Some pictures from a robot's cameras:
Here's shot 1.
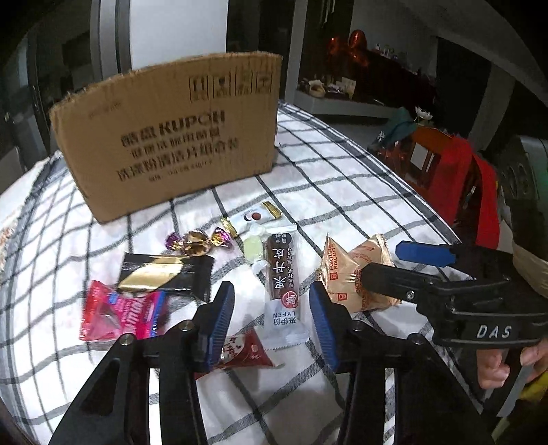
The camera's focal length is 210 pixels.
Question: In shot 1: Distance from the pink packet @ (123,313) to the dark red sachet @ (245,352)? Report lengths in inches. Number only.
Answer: 3.6

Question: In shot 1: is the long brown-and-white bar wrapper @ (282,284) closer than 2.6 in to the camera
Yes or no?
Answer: no

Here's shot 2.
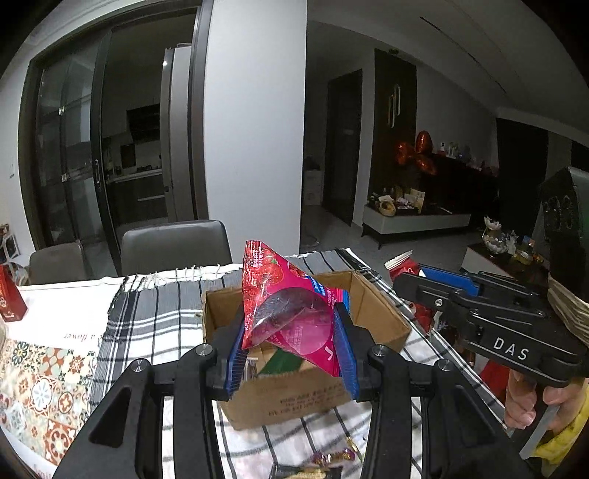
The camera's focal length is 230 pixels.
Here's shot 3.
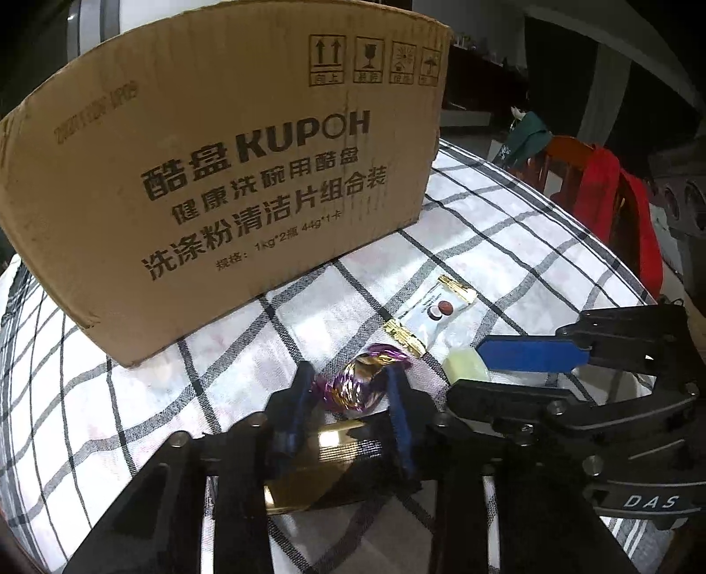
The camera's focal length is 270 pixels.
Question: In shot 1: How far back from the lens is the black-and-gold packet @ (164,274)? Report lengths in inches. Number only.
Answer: 6.1

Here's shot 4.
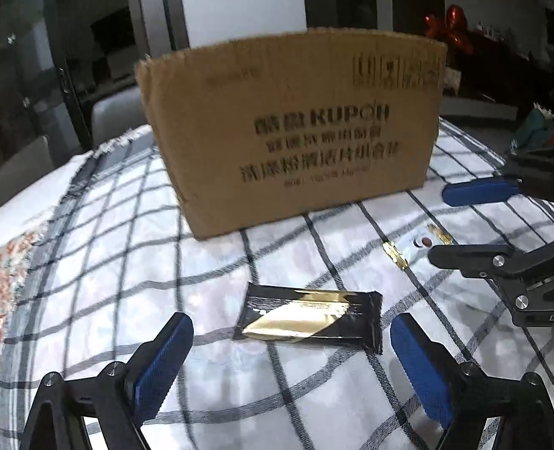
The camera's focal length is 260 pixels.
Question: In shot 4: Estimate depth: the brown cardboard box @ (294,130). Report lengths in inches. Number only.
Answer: 6.7

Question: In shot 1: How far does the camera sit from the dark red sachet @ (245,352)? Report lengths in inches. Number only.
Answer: 4.7

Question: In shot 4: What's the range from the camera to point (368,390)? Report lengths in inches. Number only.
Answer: 4.6

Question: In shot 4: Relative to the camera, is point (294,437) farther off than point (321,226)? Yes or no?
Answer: no

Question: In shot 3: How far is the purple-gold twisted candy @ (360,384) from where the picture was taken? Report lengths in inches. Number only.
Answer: 4.3

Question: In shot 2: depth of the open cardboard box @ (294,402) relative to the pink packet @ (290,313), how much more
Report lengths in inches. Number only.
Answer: 4.7

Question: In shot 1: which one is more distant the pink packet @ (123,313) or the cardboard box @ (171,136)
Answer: cardboard box

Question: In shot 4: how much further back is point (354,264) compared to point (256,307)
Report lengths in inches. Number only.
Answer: 1.1

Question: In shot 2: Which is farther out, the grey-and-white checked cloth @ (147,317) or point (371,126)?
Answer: point (371,126)

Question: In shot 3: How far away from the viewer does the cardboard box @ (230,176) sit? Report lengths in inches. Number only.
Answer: 3.6

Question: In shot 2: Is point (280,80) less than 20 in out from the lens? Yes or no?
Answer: no

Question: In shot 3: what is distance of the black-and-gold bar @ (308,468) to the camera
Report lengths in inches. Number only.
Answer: 3.6

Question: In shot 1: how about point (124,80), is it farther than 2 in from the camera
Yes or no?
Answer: yes

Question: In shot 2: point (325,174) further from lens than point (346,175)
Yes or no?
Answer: yes

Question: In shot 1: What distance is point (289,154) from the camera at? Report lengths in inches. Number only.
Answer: 12.1

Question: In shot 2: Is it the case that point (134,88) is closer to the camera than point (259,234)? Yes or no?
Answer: no

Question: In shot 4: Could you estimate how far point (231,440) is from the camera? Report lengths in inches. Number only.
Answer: 4.0

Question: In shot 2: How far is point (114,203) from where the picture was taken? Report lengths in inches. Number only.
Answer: 100.6

